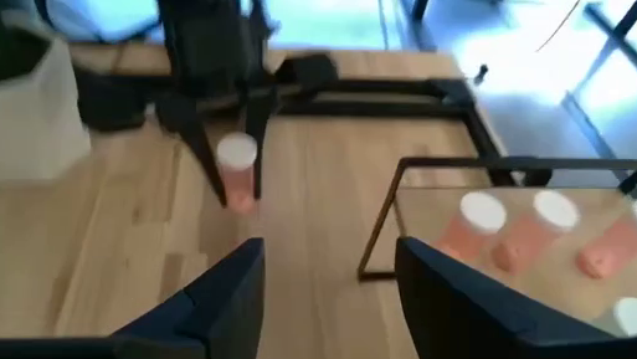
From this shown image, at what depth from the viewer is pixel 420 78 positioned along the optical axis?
0.68m

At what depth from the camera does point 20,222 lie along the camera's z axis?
0.42 m

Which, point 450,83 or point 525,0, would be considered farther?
point 525,0

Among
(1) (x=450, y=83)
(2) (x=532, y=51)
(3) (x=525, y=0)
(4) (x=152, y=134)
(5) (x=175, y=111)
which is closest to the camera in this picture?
(5) (x=175, y=111)

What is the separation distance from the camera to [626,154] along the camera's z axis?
201.2cm

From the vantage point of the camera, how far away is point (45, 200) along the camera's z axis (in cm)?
44.2

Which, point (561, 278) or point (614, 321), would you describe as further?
point (561, 278)

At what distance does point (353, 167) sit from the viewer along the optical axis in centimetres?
53.8

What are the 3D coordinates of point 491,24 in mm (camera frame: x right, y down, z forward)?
(1155, -1042, 2759)

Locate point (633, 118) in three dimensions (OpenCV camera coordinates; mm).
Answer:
(1686, -325, 2227)

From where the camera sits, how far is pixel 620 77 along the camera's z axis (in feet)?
8.19

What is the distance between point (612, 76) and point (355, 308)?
2802 mm

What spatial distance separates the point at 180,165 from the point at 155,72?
0.664ft

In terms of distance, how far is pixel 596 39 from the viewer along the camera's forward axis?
2793 mm

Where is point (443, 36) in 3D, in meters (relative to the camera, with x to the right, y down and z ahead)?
(0.785, -0.899, 2.577)

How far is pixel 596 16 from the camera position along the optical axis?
9.765 feet

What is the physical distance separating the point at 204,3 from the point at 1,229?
0.34 m

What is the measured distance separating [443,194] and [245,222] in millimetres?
231

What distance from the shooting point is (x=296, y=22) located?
2461mm

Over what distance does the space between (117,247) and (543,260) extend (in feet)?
1.30

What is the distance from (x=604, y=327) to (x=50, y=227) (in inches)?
19.15

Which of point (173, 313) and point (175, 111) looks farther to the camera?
point (175, 111)

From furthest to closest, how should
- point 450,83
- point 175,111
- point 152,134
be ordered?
point 450,83
point 152,134
point 175,111
